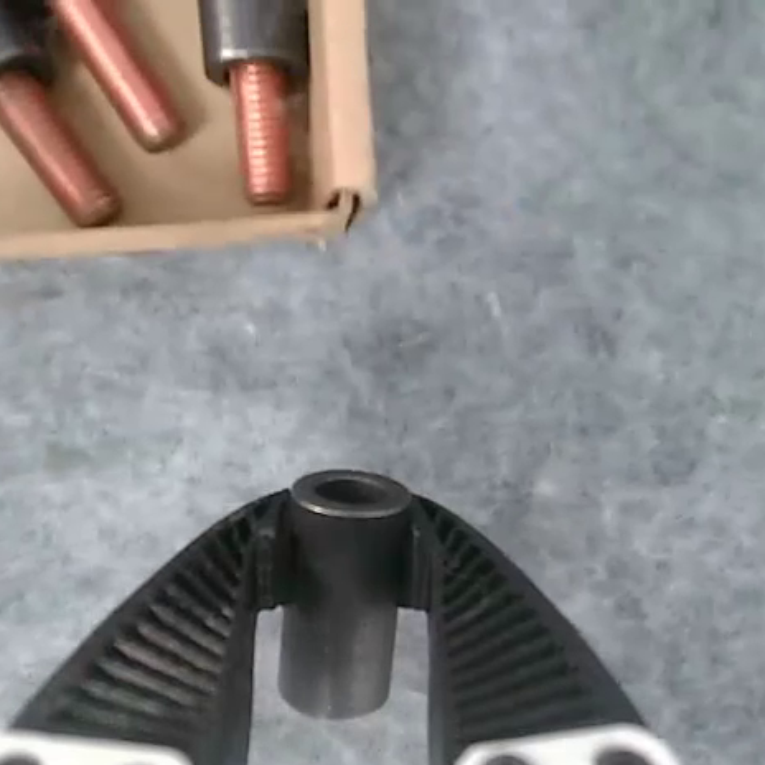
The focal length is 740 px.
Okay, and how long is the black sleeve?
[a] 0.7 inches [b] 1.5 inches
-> [b] 1.5 inches
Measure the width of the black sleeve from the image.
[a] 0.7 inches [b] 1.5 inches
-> [a] 0.7 inches
